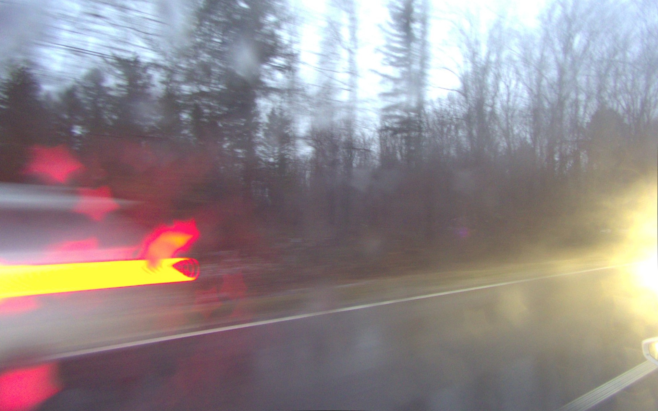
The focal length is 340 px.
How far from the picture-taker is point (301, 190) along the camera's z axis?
19.5m

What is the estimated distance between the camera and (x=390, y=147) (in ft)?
83.0

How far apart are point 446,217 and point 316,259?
7444mm

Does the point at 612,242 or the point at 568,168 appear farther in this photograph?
the point at 568,168

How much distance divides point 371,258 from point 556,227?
1298cm

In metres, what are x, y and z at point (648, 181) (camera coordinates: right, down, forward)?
(30.41, -2.46, 32.32)

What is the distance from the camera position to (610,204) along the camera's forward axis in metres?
32.8

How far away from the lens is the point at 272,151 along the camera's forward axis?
1966cm

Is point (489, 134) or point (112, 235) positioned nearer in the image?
point (112, 235)

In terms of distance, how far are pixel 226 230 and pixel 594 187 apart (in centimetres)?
3959

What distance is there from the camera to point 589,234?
70.8 feet

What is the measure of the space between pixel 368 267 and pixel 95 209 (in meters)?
10.8

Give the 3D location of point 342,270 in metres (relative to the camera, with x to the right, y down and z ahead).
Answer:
(0.40, 2.10, 11.79)

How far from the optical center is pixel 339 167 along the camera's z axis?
52.6ft

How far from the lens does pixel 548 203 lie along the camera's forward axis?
20834 mm

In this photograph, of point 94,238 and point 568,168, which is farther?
point 568,168

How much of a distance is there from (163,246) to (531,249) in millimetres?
19920

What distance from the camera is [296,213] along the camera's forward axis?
22.4 m

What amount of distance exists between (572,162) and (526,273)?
1050 inches

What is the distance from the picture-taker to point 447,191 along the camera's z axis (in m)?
15.6

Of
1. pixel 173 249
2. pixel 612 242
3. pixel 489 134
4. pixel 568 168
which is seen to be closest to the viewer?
pixel 173 249

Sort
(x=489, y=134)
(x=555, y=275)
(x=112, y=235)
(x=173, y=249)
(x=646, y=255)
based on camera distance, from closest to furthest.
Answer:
(x=112, y=235), (x=173, y=249), (x=555, y=275), (x=646, y=255), (x=489, y=134)

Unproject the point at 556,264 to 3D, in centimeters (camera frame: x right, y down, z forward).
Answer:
(691, 168, 1035)
